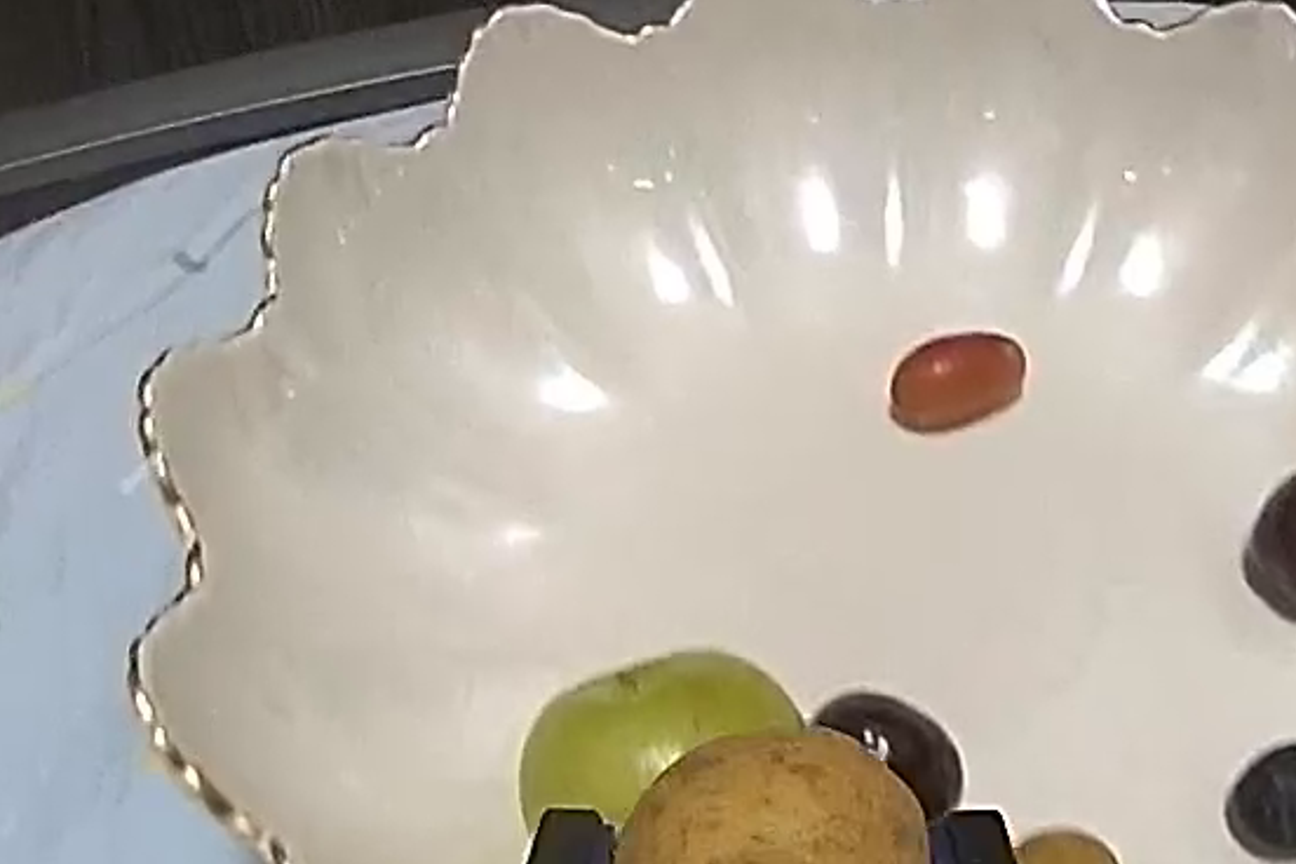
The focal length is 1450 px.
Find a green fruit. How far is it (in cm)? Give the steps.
Position in the image: (595, 740)
Opposite edges: (519, 796), (757, 669)
Apparent size = sqrt((757 - 519)^2 + (796 - 669)^2) = 270 px
Actual size: about 4.3 cm
Distance from the camera = focal length * actual size / apparent size = 1450 * 4.3 / 270 = 23.1 cm
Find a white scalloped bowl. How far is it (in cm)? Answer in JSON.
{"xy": [543, 412], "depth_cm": 30.8}
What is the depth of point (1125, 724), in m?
0.267
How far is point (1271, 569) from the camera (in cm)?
27.4
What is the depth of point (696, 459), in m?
0.310
